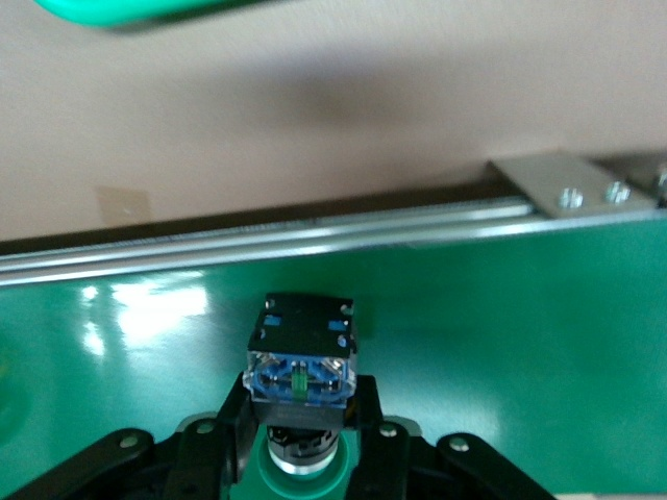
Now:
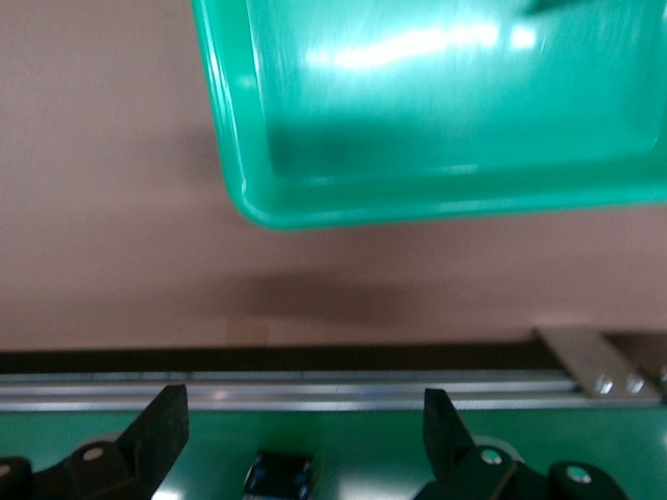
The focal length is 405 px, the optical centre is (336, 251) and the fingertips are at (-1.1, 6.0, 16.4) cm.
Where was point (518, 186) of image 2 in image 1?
out of view
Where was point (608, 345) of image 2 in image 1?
[588, 165]
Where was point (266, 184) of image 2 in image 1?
out of view
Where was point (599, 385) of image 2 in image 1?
[564, 201]
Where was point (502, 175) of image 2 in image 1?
out of view
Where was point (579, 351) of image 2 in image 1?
[545, 174]
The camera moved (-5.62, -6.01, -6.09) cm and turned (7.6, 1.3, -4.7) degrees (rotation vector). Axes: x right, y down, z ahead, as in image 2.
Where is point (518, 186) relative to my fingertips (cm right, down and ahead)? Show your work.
Same point in image 1: out of view, so can't triangulate
Estimated depth ≈ 21.1 cm
Right of the camera = (x - centre x) · depth / focal length = (518 - 336) · 21.1 / 405 = 9.5 cm
Down from the camera = (y - centre y) · depth / focal length = (186 - 251) · 21.1 / 405 = -3.4 cm
From the fingertips = (right, down, depth) - fingertips = (9.5, -3.4, 21.1) - (-1.1, 6.0, 16.4) = (10.6, -9.4, 4.7) cm
Is that point where the fingertips would close? no
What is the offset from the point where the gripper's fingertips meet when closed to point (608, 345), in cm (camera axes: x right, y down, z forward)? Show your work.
Same point in image 1: (588, 165)
Lens distortion: small
Corrected for the turn = (588, 165) rotated by (-7.6, -1.3, 4.7) degrees = (575, 240)
Shift in y = 240 - 345 = -105 px
Pixels from centre = 240 - 251 = -11 px
Depth = (focal length · move down - pixels from centre · move ahead) / shift = (405 · (-6.01) - (-11) · (-6.09)) / (-105) = (-2434.05 - 66.99) / (-105) = -2501.04 / (-105) = 23.8 cm
Right of the camera ≈ 16.2 cm
Down from the camera ≈ 5.6 cm
From the fingertips = (right, down, depth) - fingertips = (16.2, 5.6, 23.8) - (-1.1, 6.0, 16.4) = (17.3, -0.4, 7.4) cm
Is that point where the fingertips would close? no
